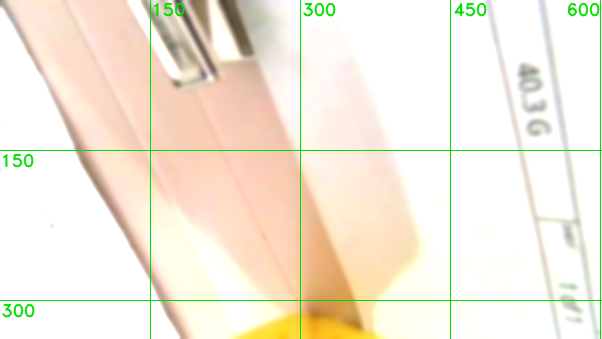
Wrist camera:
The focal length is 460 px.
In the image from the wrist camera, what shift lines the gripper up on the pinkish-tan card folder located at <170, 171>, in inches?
1.1 inches to the left, 1.3 inches up

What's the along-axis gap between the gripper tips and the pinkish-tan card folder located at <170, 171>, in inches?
around 0.4 inches

